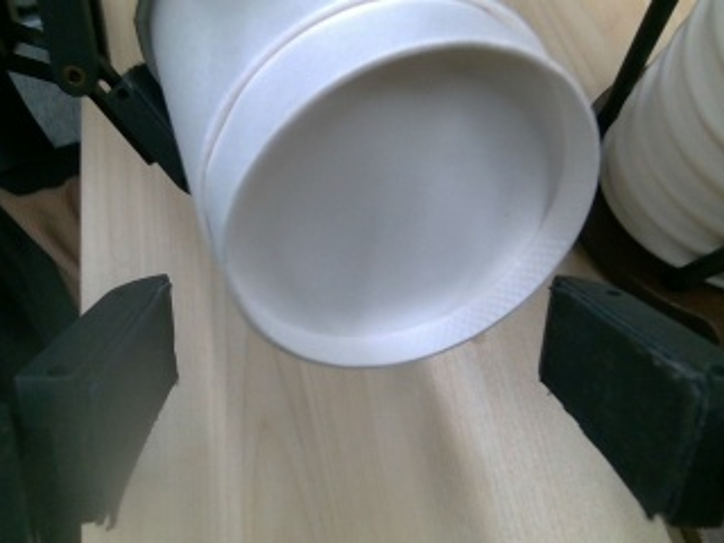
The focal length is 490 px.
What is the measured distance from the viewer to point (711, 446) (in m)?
0.07

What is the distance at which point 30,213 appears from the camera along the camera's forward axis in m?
0.30

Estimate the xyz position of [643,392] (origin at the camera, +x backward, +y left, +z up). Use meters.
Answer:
(-0.075, -0.041, -0.018)

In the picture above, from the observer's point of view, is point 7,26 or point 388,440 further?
point 388,440

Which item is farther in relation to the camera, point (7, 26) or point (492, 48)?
point (7, 26)

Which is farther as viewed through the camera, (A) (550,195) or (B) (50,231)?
(B) (50,231)

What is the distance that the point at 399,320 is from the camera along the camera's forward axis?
0.318ft

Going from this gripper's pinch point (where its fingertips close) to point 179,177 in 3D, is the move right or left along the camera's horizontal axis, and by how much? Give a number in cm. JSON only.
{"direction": "left", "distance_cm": 4.7}

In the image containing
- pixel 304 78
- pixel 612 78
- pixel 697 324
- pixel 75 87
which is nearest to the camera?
pixel 304 78

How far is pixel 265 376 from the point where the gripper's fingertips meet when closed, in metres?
0.08

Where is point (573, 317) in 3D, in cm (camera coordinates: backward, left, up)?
(-9.1, -3.7, -0.8)

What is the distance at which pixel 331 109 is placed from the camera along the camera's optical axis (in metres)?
0.07

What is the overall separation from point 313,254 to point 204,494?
128 mm

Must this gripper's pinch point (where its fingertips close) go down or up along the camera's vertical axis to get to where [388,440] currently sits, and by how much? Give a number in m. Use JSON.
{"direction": "down", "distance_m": 0.052}

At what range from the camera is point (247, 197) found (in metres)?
0.07

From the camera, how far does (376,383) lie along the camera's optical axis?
17.8 cm

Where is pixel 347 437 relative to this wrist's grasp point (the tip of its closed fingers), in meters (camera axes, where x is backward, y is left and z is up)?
(-0.060, 0.003, -0.052)

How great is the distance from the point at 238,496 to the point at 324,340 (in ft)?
0.35

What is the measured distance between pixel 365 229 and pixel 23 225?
11.88 inches

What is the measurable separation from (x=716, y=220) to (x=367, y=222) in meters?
0.11

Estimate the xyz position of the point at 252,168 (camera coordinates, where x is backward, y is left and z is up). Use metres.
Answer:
(-0.064, 0.015, 0.014)

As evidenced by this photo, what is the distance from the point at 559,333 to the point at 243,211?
0.06 m

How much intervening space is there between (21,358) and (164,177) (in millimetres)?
135

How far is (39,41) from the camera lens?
106mm

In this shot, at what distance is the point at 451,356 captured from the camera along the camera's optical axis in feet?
0.59

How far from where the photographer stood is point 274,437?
6.83 inches

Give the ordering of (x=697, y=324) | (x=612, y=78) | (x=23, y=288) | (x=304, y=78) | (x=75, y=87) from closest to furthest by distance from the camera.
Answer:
(x=304, y=78)
(x=75, y=87)
(x=697, y=324)
(x=612, y=78)
(x=23, y=288)
